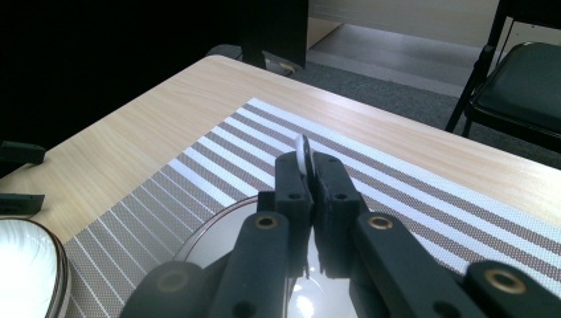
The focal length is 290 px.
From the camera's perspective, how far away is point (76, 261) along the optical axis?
10.33 inches

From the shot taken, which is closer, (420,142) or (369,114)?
(420,142)

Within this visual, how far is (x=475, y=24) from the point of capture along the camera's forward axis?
3.785 ft

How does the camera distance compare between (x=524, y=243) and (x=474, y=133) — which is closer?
(x=524, y=243)

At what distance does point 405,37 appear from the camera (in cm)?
179.7

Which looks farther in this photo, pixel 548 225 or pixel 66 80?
pixel 66 80

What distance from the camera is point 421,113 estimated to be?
130.4cm

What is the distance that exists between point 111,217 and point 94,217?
0.02 meters

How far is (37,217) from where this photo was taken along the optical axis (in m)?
0.30

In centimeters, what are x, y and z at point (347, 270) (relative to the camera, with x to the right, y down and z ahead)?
(1.9, 3.2, 8.1)

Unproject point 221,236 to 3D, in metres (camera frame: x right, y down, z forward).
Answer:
(-0.038, 0.052, 0.189)

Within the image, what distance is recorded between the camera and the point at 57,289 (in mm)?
206

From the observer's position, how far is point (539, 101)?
658mm

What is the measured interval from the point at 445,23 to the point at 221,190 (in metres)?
1.34

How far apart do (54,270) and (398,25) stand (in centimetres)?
151.2

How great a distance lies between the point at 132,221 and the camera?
0.28 meters

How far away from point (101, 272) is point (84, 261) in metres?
0.02
